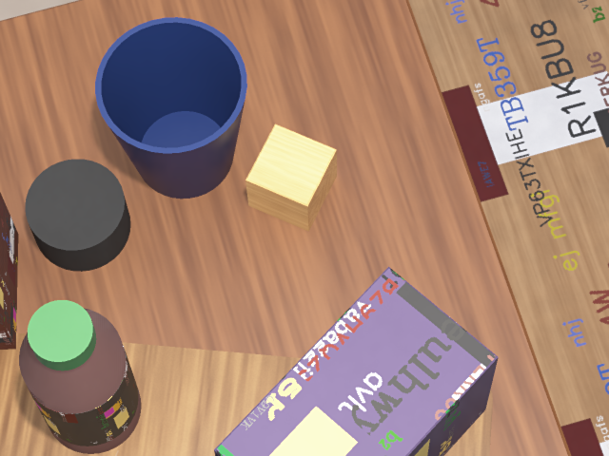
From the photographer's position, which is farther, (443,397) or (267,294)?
(267,294)

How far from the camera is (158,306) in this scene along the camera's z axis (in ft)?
3.21

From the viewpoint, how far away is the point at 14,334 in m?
0.97

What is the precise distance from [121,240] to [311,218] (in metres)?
0.10

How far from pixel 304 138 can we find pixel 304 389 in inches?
6.42

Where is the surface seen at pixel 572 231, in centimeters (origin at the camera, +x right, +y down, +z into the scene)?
(27.6, 0.3, 191.0)

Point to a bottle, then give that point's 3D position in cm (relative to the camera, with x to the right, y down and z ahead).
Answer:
(80, 377), at (-10.4, 7.0, 85.9)

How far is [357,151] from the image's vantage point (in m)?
1.01

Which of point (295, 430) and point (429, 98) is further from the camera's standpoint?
point (429, 98)

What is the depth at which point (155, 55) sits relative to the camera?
38.16 inches

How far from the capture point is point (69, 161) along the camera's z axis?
0.98m

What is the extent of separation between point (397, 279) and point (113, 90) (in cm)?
18.6

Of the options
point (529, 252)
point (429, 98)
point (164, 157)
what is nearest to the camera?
point (164, 157)

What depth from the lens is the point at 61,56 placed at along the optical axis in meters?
1.04

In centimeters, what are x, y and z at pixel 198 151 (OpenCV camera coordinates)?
(-5.3, -3.8, 92.6)

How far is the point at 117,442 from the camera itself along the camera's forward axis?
0.94 metres

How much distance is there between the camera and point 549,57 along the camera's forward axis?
6.521ft

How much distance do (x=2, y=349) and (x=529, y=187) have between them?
1.04m

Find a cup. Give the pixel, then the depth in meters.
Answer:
(174, 103), 1.010 meters
